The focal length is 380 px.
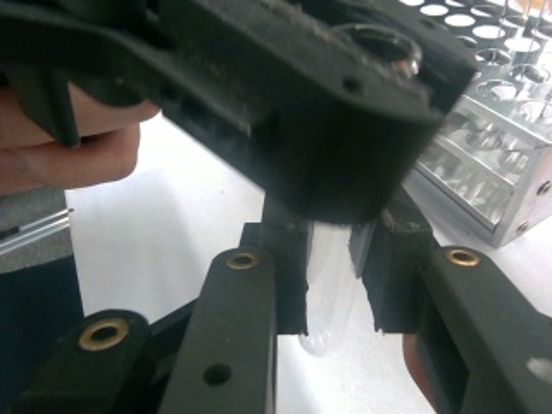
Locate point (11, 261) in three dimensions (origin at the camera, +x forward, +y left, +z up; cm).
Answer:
(120.3, 80.8, -16.6)

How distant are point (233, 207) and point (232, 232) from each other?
0.067ft

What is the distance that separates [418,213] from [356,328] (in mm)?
109

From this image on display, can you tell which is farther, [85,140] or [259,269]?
[85,140]

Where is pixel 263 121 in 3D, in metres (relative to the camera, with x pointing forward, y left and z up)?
(0.045, 0.001, 0.010)

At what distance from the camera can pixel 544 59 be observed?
7.42 inches

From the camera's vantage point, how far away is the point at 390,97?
40mm

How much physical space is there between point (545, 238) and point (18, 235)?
1439 mm

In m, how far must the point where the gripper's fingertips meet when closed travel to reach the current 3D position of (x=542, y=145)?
0.11

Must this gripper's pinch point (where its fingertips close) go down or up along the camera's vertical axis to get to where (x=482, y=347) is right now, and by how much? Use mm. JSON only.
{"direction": "down", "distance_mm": 16}

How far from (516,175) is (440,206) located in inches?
2.32

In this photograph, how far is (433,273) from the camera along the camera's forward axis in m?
0.08

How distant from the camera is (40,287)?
296 mm

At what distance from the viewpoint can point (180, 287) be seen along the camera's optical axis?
0.716 ft

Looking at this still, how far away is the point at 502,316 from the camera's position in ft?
0.21

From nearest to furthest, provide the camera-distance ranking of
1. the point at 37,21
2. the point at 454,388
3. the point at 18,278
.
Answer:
the point at 37,21
the point at 454,388
the point at 18,278

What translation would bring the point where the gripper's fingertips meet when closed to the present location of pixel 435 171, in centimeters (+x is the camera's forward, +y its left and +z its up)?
(11.6, -8.3, 2.9)

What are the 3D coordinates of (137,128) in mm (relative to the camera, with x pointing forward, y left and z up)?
(132, 47, 27)

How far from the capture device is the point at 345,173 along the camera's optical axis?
0.04 m

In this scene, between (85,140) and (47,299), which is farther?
(47,299)

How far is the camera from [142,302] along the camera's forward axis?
215 mm

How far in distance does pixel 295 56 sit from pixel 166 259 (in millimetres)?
210

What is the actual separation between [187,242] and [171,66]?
20.0 centimetres

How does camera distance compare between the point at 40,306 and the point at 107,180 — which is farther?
the point at 40,306

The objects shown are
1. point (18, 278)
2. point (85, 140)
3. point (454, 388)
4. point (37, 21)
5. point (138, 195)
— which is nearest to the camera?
point (37, 21)

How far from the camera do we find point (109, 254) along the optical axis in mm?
243

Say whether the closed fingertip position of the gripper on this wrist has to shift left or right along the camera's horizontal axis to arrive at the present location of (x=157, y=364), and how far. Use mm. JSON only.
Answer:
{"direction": "left", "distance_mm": 39}
